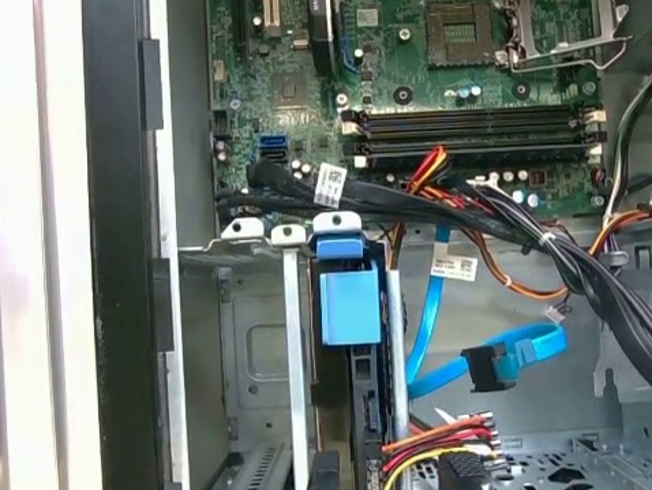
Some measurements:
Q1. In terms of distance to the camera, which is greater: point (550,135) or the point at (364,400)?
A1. I'd go with point (550,135).

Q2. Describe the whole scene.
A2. An open metal computer case is seen from above, with a green motherboard and its memory slots at the top. Black cable bundles run across the middle, with a flat blue cable and red, yellow and orange wires below them. Bright blue plastic pieces sit near the center, and a dark panel edge and a bright white strip run down the left side.

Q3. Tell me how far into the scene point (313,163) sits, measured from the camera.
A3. Roughly 0.340 m.

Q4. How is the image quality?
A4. The image is a little soft and the bright strip on the left is overexposed, but the main parts are easy to make out.

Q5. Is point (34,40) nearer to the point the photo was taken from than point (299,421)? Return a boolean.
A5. False

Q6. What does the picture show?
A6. It shows the inside of an open desktop computer case, with a green circuit board, bundled cables and a metal frame holding blue plastic parts.

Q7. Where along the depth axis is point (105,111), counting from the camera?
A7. The depth is 0.186 m.

